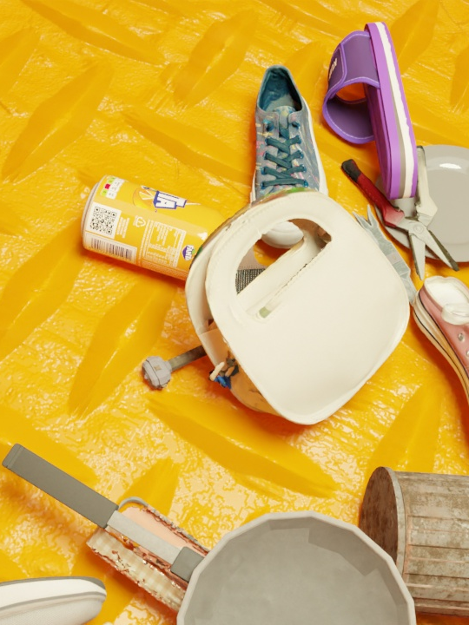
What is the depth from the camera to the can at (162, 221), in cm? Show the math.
Edge pixels: (86, 202), (205, 240)
True size across the view ≈ 12.7 cm
Size in the image = √((205 − 86)² + (240 − 202)²) = 125 px
Focal length ≈ 800 px
Depth = focal length × true size ÷ size in the image = 800 × 12.7 ÷ 125 = 81.3 cm
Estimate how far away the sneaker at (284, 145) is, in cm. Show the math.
Edge pixels: (289, 70), (279, 248)
True size across the view ≈ 19.7 cm
Size in the image = √((289 − 279)² + (248 − 70)²) = 178 px
Depth = focal length × true size ÷ size in the image = 800 × 19.7 ÷ 178 = 88.5 cm
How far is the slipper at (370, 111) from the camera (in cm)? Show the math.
Edge pixels: (353, 31), (392, 200)
True size across the view ≈ 20.3 cm
Size in the image = √((392 − 353)² + (200 − 31)²) = 173 px
Depth = focal length × true size ÷ size in the image = 800 × 20.3 ÷ 173 = 93.9 cm
